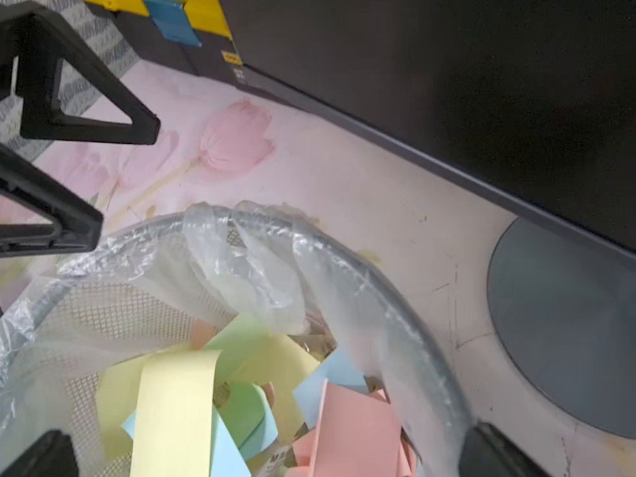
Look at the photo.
> Compute the depth of point (241,348) in camera coordinates. Measure in cm.
29.0
> How far is it from point (190,323) over to point (423,134) (cm)?
19.2
> Estimate the distance between the camera and point (549,198). Measure in cm.
25.1
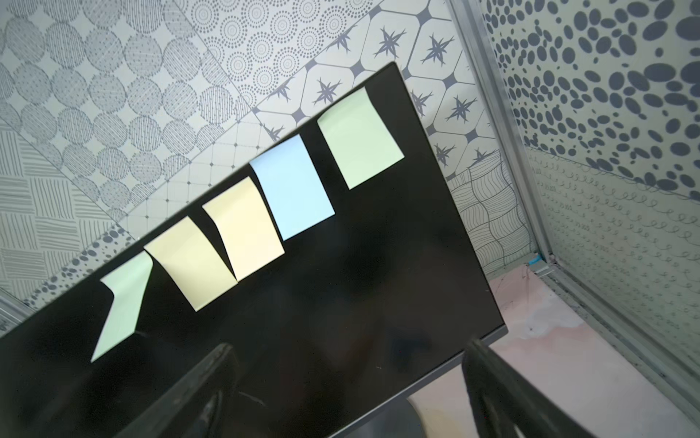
> Compute the depth of point (627,139) in camera coordinates. Measure in cm.
27.2
> How far is it from point (65,152) over to point (521,64) (cm)?
86.7
> Estimate the distance between the camera and point (167,40). Measure in cm.
43.3
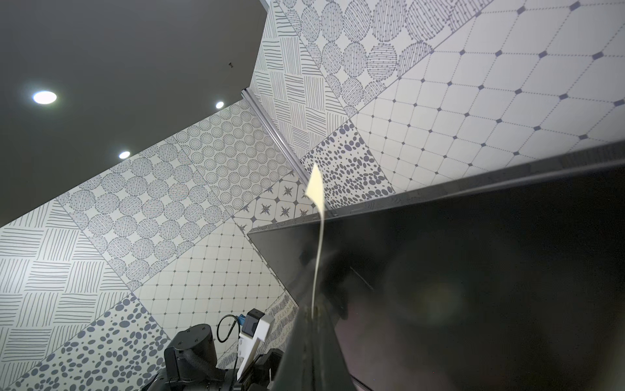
> Compute the depth of point (152,262) in camera coordinates. Measure in cm.
72.0
> How far is it from point (265,154) over to point (323,139) (cm)?
30.2
> Estimate the distance between the camera and point (265,154). Measure in cm.
92.3
